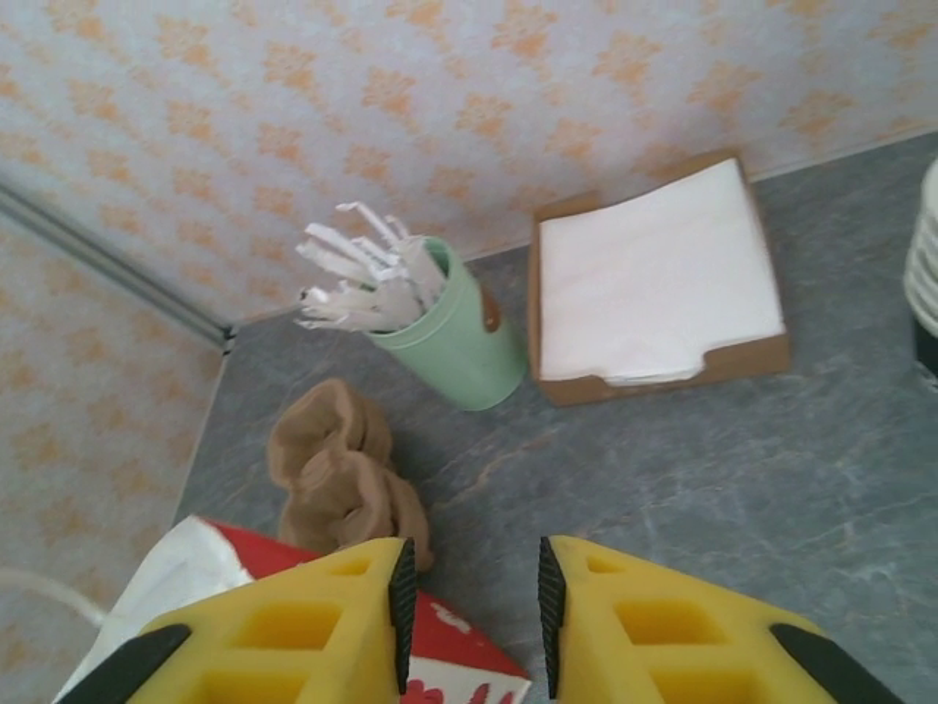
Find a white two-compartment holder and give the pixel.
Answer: This image doesn't seem to have a white two-compartment holder in it.
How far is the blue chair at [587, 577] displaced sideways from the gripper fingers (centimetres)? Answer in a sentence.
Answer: The camera can't see the blue chair from here.
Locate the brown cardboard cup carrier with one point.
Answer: [348, 471]
